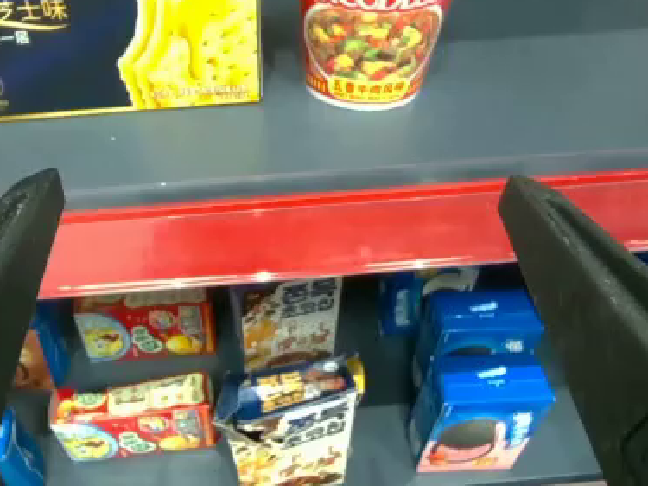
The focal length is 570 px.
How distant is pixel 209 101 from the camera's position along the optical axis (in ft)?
0.644

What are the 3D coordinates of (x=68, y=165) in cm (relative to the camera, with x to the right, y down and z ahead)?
(-8.2, -2.5, 17.1)

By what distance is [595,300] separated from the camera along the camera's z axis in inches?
3.95

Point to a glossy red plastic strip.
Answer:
(375, 225)

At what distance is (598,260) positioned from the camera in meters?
0.106

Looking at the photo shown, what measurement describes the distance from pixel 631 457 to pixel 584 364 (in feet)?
0.053

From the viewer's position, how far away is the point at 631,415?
0.092 meters

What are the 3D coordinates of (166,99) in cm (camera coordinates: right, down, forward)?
(-5.5, -5.0, 19.1)

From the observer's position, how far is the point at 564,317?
0.359 ft

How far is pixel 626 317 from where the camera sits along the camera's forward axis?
0.094 m

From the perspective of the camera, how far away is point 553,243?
0.371 feet

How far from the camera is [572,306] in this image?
10.7 centimetres
